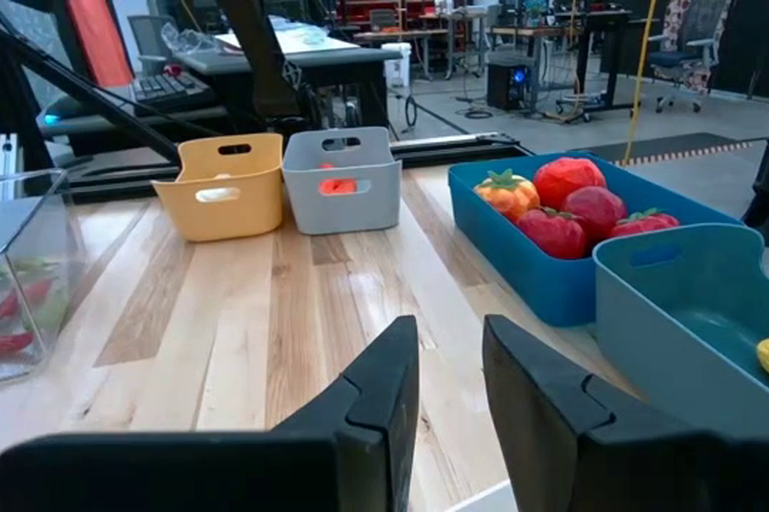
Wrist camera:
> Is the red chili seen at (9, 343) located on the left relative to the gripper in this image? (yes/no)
yes
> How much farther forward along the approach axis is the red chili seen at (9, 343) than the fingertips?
20.1 cm
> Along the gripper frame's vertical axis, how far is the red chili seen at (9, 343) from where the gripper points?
down by 12.1 cm
